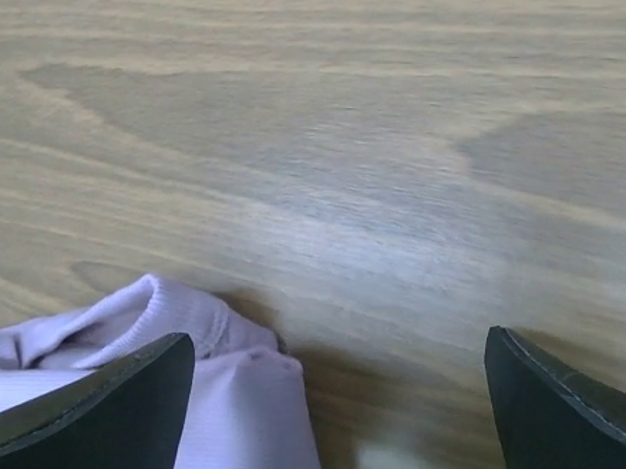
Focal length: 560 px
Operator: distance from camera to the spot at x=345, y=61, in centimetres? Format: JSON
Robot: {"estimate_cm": 18.6}
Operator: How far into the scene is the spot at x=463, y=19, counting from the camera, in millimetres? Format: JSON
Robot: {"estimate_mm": 171}
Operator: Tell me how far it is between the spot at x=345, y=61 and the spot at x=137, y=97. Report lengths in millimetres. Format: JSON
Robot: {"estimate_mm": 84}
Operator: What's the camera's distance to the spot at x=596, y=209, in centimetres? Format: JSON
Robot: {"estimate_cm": 15.0}
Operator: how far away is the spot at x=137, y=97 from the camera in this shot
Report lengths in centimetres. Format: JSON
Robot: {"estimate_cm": 22.1}
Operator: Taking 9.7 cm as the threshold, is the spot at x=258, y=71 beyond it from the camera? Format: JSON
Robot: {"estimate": true}
